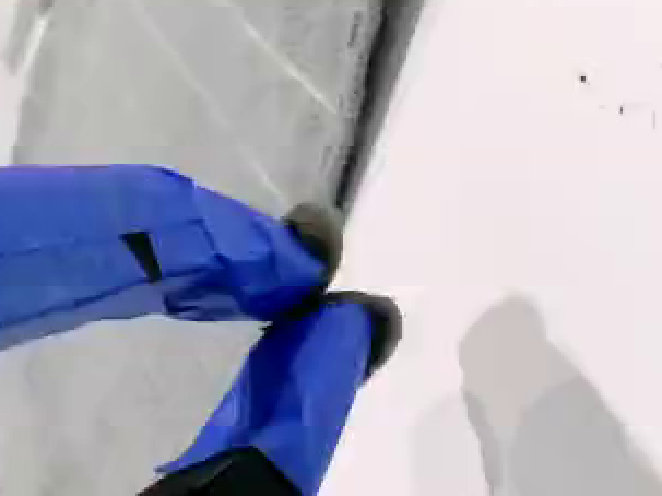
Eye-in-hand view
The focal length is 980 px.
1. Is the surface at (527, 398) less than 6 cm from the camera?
no
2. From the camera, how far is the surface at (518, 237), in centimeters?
approx. 15.0 cm
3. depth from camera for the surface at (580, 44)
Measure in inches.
approx. 5.6 in
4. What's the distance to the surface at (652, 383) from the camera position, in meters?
approx. 0.123 m
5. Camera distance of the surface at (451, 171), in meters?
approx. 0.168 m
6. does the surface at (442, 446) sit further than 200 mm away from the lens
no
